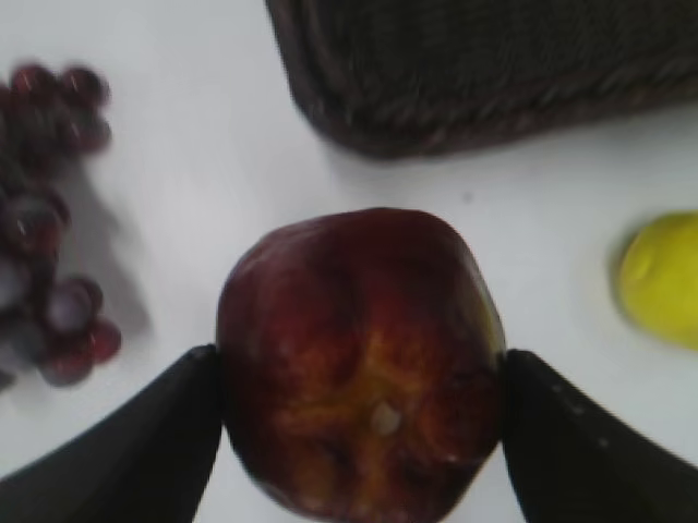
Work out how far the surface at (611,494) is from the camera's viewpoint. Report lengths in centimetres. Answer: 7.3 centimeters.
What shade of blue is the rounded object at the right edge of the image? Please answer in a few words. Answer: It is yellow, not blue.
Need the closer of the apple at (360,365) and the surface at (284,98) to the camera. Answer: The apple at (360,365).
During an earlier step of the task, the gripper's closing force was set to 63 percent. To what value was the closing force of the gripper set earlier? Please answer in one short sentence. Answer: The closing force was set to 63 percent.
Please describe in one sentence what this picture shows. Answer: A dark red, rounded fruit is seen between two black gripper fingers above a white surface, with grapes on the left, a dark container at the top and a yellow object on the right.
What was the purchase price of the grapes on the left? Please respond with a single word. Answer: Unknown
